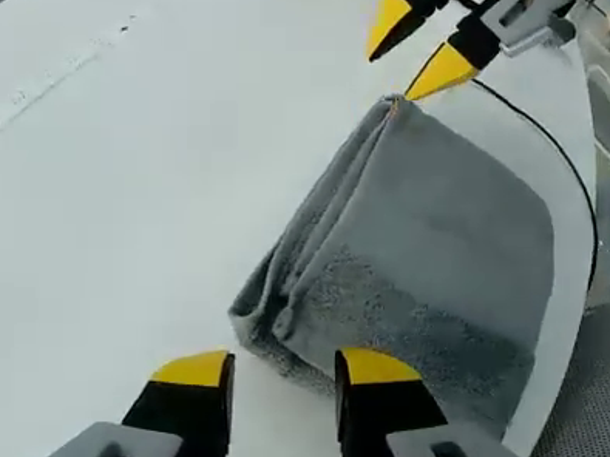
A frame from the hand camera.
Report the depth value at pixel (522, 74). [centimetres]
36.1 cm.

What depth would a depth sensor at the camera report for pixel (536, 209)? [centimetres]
19.8 cm.

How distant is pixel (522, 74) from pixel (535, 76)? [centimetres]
3.6 cm.

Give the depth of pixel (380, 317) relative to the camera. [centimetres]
16.0 cm.

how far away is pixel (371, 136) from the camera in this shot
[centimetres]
19.6 cm.

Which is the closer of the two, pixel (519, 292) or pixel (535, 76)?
Pixel (519, 292).

